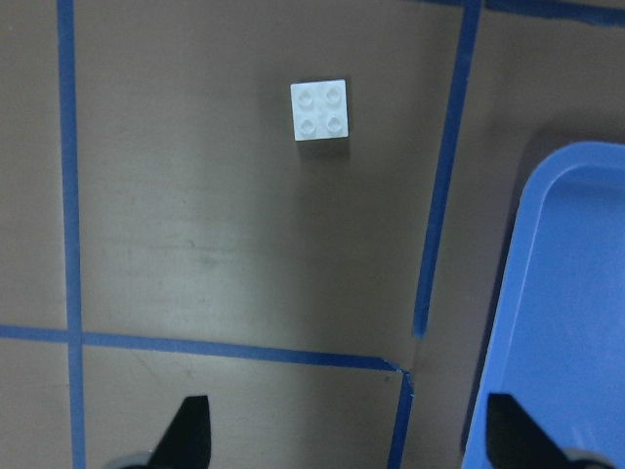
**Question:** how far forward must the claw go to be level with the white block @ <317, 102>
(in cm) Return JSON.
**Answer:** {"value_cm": 13.5}

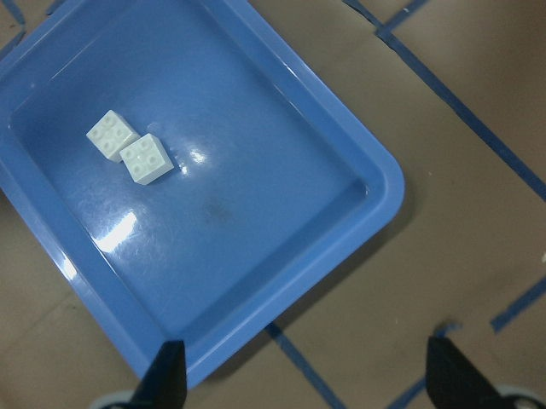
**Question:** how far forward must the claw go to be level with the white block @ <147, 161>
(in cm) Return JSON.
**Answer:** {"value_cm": 18.9}

